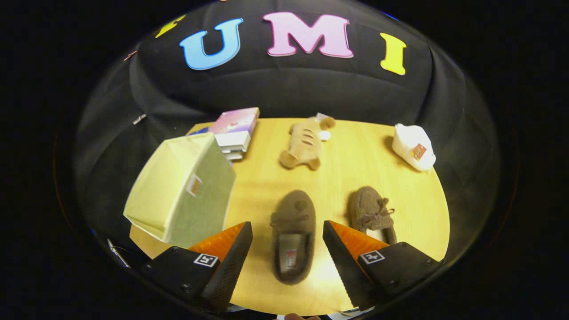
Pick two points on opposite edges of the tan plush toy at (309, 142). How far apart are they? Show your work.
Physical span ≈ 10.0 cm
Edges: (290, 136), (321, 147)
Apparent span = √((321 − 290)² + (147 − 136)²) = 33 px
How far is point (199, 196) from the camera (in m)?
0.242
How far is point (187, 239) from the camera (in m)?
0.178
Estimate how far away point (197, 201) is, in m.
0.231
